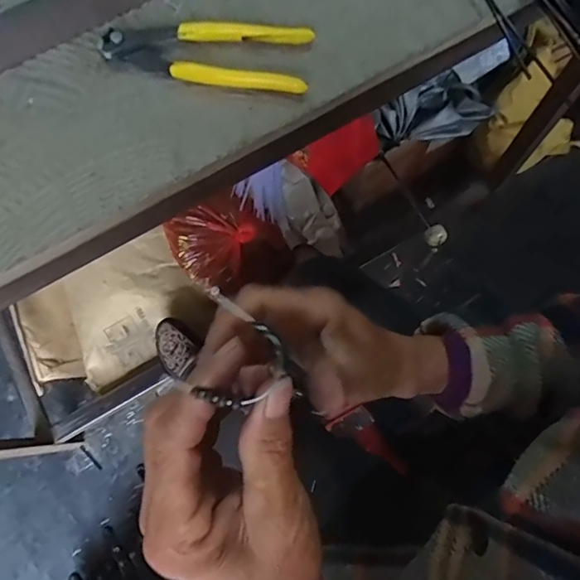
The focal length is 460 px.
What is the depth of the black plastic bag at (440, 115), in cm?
94.9
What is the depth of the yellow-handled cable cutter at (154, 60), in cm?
36.1
